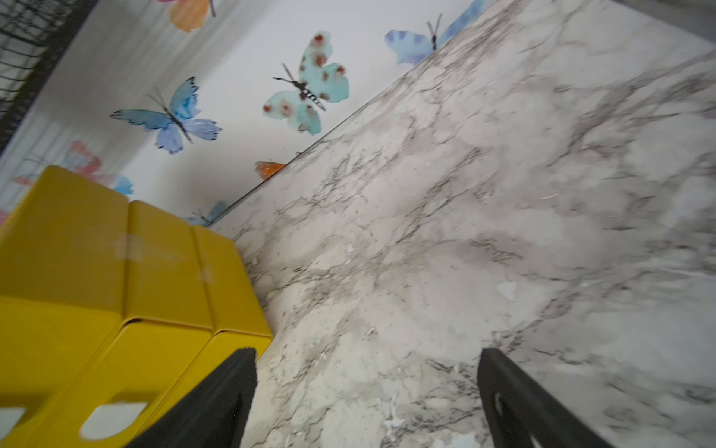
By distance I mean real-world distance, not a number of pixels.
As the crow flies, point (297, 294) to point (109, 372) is 0.172 meters.
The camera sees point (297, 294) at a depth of 0.317 meters.
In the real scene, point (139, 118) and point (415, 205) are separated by 0.437 meters, point to point.
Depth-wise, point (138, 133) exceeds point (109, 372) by 0.194 meters.
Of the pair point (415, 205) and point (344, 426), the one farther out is point (415, 205).
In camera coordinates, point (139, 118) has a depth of 0.385 meters.
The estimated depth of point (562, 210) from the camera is 0.200 meters.
